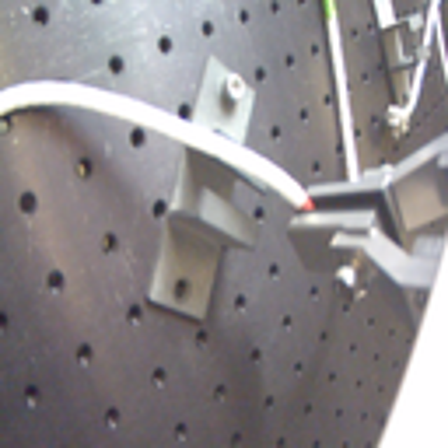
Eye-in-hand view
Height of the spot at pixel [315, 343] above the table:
0.000 meters
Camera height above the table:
0.140 meters
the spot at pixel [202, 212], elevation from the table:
0.028 meters
